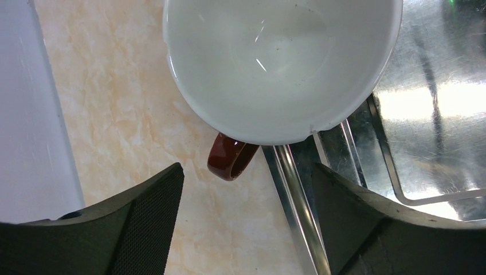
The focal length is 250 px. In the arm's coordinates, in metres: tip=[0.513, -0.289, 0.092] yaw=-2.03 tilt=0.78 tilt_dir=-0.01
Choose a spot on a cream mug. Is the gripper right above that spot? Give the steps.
Cream mug: at (277, 61)
Going straight down, the gripper lands at: (277, 147)
Offset right in the image ≈ 0.007 m
Offset up in the image ≈ 0.066 m
Image right, in the arm's axes = (cos(yaw), sin(yaw)) = (cos(-2.03), sin(-2.03)) = (-0.443, -0.896)
Image up, in the arm's axes = (-sin(yaw), cos(yaw)) = (0.896, -0.443)
Move = offset right × image right + offset up × image up = 0.007 × (-0.443, -0.896) + 0.066 × (0.896, -0.443) = (0.056, -0.036) m
Goal = tip + move = (0.513, -0.289) + (0.056, -0.036) = (0.569, -0.325) m
Distance to move = √(0.056² + (-0.036)²) = 0.067 m
Lined up (within 0.02 m)? 0.067 ≥ 0.02, so no
